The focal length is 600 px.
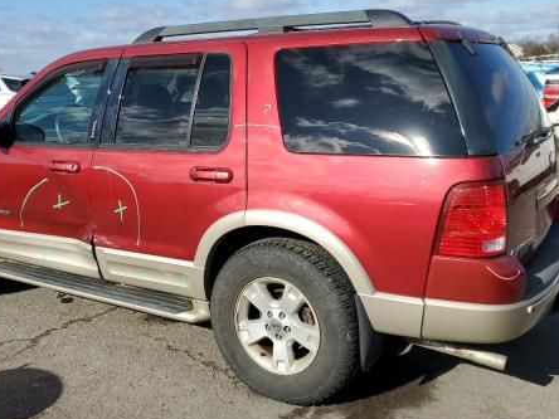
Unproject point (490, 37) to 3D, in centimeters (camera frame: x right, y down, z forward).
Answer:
(114, -94, 332)

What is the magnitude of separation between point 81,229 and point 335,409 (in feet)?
6.13

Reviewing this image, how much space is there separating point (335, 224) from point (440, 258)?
19.1 inches

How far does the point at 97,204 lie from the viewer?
3568 millimetres

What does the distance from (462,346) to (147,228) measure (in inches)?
70.2

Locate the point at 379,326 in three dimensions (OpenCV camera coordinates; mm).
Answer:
(465, 547, 2830)

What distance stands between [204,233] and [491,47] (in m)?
1.81

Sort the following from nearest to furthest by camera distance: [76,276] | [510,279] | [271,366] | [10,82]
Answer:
[510,279], [271,366], [76,276], [10,82]

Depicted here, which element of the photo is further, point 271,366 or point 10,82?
point 10,82

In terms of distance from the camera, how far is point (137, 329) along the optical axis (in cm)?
406

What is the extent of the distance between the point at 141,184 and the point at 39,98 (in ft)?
3.85

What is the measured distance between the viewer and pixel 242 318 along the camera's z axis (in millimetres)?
3170

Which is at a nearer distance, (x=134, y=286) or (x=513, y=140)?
(x=513, y=140)

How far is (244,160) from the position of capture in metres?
3.02

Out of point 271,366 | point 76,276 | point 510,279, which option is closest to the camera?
point 510,279

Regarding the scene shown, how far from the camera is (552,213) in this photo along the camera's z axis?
356cm

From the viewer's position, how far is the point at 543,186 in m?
3.21

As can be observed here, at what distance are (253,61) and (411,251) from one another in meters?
1.27

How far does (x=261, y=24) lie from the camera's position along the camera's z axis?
334cm

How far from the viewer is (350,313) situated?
286 cm

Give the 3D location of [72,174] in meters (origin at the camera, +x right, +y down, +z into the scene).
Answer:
(-1.28, -0.22, 3.63)

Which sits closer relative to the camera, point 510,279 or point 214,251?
point 510,279

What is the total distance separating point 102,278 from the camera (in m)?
3.73
